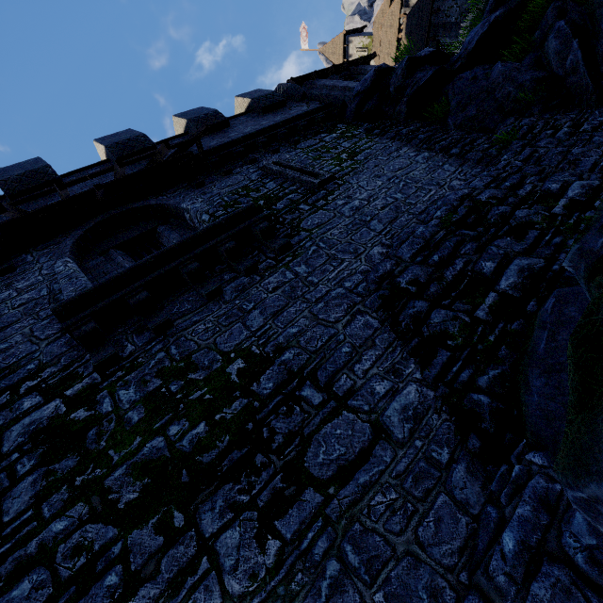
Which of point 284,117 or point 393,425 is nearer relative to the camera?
point 393,425

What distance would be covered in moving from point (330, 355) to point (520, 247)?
11.5 feet

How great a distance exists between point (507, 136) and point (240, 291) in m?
8.71

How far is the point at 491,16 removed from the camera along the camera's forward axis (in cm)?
1088

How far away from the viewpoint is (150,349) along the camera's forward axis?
480 centimetres

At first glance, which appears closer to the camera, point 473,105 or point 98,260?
point 98,260

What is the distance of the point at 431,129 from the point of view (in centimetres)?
1010

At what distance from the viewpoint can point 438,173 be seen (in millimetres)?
8078

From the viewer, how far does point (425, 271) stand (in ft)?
16.6

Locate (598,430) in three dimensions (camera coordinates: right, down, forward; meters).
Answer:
(1.73, 0.75, 1.76)

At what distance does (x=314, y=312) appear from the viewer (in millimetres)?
5016

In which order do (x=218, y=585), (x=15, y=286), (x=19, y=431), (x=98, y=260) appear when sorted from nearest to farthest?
(x=218, y=585), (x=19, y=431), (x=15, y=286), (x=98, y=260)

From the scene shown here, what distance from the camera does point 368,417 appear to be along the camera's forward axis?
12.2 feet

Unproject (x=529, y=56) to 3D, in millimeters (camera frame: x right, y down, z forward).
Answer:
(7466, -8020, 9852)

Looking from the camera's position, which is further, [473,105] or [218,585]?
[473,105]

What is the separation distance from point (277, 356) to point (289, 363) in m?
0.22

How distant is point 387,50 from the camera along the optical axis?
28.8 metres

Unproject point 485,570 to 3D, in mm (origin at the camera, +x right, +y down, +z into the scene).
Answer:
(1569, 2291, 2568)

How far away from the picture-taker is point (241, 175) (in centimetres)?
922

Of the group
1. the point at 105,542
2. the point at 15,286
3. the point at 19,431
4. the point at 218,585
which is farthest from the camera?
the point at 15,286

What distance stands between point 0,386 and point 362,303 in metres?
5.73

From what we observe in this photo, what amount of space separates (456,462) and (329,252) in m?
4.12

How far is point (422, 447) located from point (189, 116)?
12.7 m
